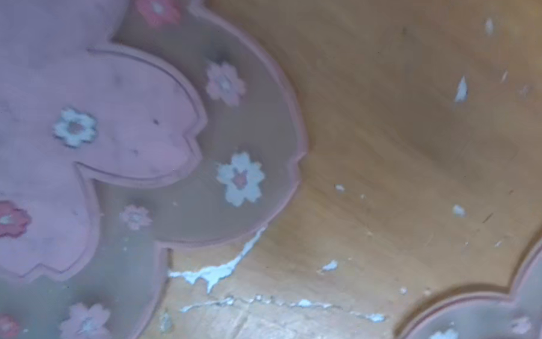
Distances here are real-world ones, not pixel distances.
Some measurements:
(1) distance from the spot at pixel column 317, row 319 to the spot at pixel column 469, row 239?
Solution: Estimated: 6.0 cm.
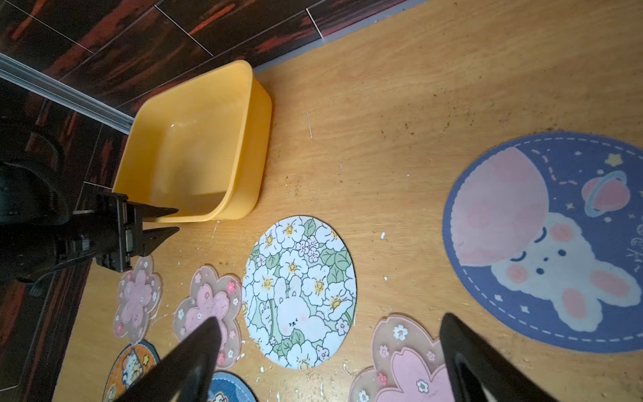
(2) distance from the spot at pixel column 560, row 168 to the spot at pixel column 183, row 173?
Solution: Estimated: 57.9 cm.
